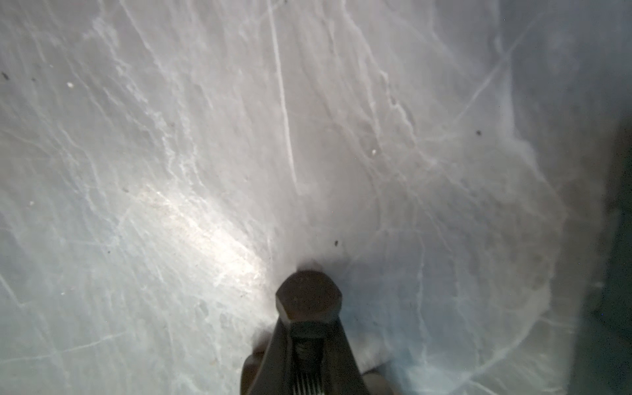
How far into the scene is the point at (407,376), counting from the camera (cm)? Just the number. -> 10.1
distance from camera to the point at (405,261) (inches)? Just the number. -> 3.5
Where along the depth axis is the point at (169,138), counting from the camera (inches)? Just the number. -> 3.3
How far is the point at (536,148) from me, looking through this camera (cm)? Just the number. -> 7.7
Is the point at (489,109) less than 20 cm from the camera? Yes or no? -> Yes
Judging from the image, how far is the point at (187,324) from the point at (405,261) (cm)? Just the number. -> 10.1
